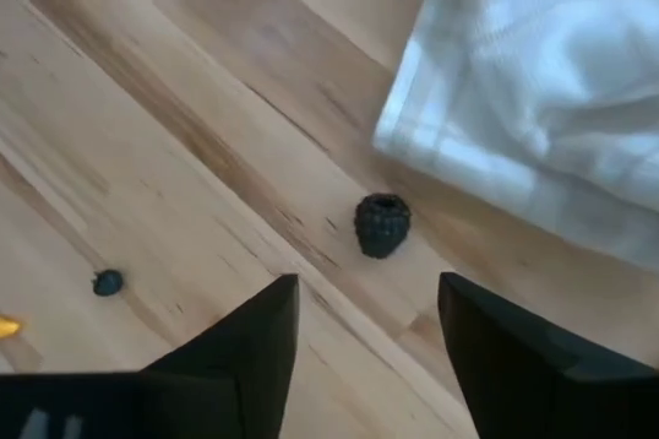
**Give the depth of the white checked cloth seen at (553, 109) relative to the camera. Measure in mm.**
130

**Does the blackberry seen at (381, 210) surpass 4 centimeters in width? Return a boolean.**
False

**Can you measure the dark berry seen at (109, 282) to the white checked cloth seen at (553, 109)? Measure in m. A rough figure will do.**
0.22

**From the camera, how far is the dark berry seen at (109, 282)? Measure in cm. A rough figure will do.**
21

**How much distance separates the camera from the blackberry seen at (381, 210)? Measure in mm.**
154

